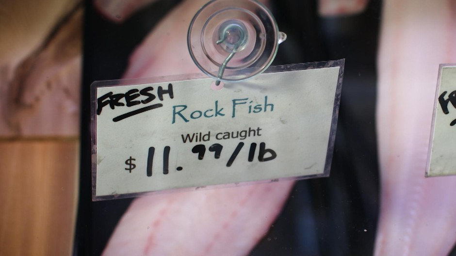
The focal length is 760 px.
> Would you mind estimating how wide the metal hook at (231, 42) is? Answer in a sentence.
It measures about 1.1 cm.
> Looking at this picture, how long is the metal hook at (231, 42)? Tell me briefly.
2.9 cm.
> how long is the white price card at (213, 131) actually, not in the image
Tell me briefly.
About 11.4 cm, I think.
